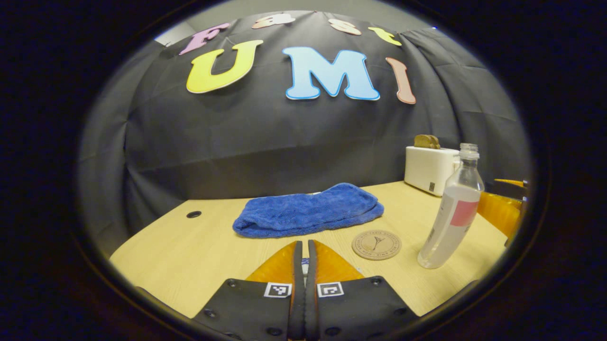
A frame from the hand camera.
nearer the camera, the surface at (x=375, y=216) or the surface at (x=328, y=125): The surface at (x=375, y=216)
nearer the camera, the surface at (x=383, y=120) or the surface at (x=290, y=282): The surface at (x=290, y=282)
the surface at (x=328, y=125) to the surface at (x=375, y=216) straight line: 39 cm
camera depth of the surface at (x=426, y=132): 55 cm
the surface at (x=175, y=177) distance from viewpoint: 50 cm
